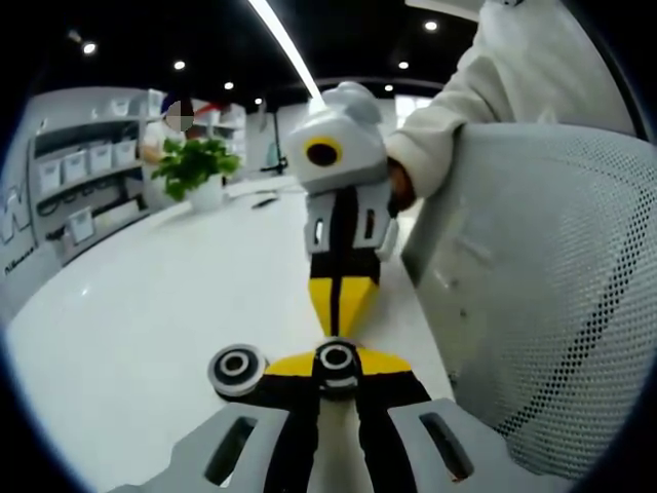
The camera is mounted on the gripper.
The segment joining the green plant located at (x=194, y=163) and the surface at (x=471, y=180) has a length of 31 inches.
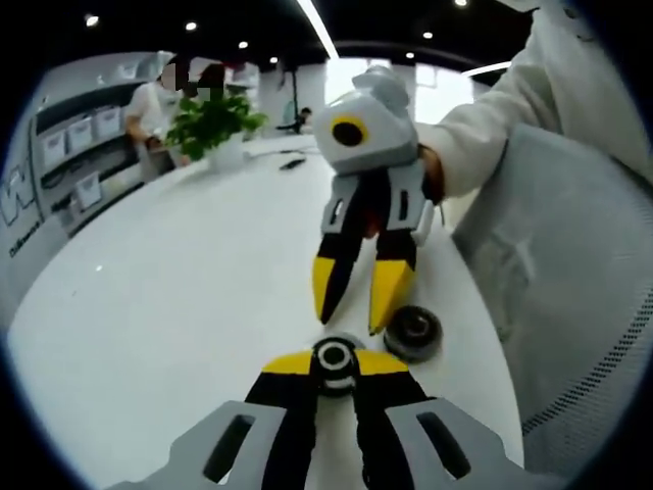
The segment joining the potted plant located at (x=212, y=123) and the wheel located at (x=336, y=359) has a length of 29 inches.
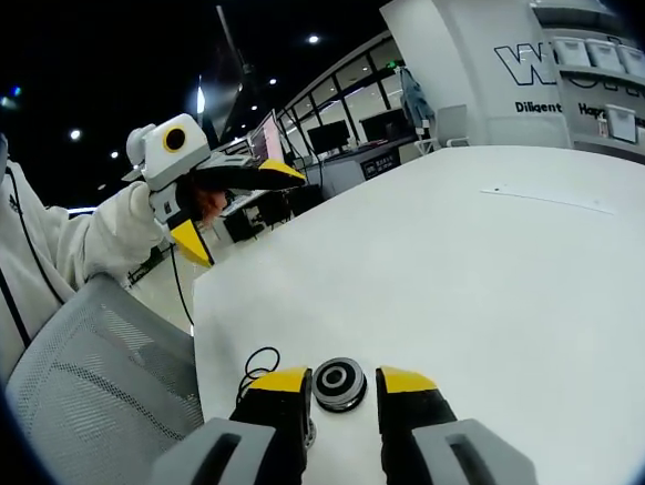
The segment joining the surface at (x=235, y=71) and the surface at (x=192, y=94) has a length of 129 inches.
